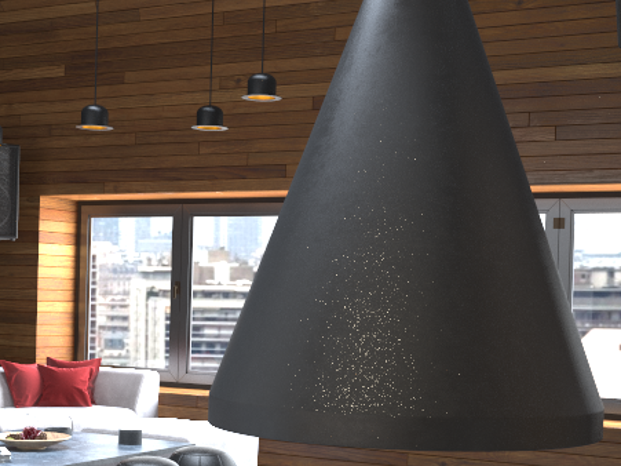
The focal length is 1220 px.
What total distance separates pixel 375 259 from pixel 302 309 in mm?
245

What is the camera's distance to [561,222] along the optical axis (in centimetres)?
786

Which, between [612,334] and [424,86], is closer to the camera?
[424,86]

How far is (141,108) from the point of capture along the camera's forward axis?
29.1 ft

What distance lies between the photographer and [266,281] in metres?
3.56

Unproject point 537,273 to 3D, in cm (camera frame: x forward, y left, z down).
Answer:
(347, -64, 12)

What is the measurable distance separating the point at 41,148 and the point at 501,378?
664 centimetres

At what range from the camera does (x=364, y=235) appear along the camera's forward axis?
133 inches

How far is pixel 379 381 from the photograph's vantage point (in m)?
3.20

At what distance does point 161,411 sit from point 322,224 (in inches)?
215

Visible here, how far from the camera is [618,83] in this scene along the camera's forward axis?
23.9ft

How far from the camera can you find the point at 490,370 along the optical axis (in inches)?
128

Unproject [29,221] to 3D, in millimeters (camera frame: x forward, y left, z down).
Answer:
(9301, 2150, -89)

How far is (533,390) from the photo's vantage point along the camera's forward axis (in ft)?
10.7

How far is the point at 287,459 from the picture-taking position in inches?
321

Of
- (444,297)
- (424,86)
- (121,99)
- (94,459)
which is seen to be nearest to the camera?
(444,297)

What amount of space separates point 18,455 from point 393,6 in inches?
128

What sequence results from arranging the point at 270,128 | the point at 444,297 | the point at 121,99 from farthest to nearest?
the point at 121,99
the point at 270,128
the point at 444,297

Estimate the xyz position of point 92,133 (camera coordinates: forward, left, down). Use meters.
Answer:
(9.07, 1.61, -0.74)

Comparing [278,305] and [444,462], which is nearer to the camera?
[278,305]

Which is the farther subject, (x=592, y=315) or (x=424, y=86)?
(x=592, y=315)

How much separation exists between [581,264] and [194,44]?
3.08 m

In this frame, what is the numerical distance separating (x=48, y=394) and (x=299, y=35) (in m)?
2.97
